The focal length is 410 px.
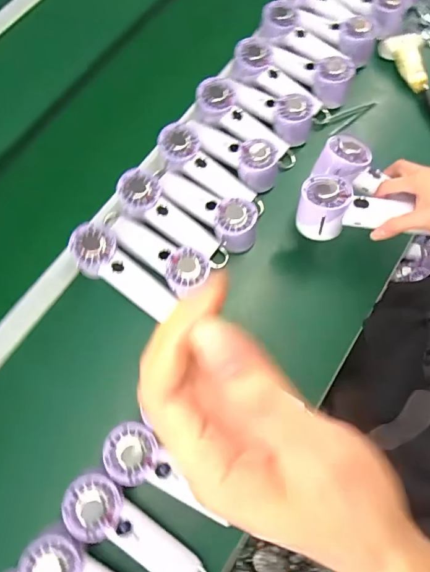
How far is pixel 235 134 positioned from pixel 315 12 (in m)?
0.36

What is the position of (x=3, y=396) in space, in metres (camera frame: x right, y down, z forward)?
(-0.394, 0.206, 0.773)

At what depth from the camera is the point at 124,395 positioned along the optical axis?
2.802 feet

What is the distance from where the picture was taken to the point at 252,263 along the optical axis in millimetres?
761

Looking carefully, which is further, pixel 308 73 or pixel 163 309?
pixel 308 73

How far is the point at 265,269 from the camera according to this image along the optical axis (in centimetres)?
76.2

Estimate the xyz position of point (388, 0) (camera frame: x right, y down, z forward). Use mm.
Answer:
(342, -564, 788)

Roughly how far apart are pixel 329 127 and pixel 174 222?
35.4cm

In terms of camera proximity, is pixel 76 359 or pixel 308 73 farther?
pixel 76 359

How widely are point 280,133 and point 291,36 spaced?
21.2 centimetres

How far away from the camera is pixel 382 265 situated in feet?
2.38

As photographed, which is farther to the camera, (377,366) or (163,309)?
(163,309)

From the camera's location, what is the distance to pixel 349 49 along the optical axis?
0.76m

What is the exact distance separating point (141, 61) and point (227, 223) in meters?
1.20

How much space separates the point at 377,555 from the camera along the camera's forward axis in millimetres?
167

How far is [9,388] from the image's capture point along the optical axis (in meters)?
0.78

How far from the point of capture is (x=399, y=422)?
1.212ft

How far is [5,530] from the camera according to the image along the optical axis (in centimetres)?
65.9

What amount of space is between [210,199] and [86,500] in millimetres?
433

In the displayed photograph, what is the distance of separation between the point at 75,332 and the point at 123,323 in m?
0.10

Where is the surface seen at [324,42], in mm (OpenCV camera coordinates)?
(208, -465, 764)

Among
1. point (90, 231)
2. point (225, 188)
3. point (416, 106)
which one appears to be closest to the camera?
point (90, 231)

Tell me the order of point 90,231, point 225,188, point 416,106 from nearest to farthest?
1. point 90,231
2. point 225,188
3. point 416,106
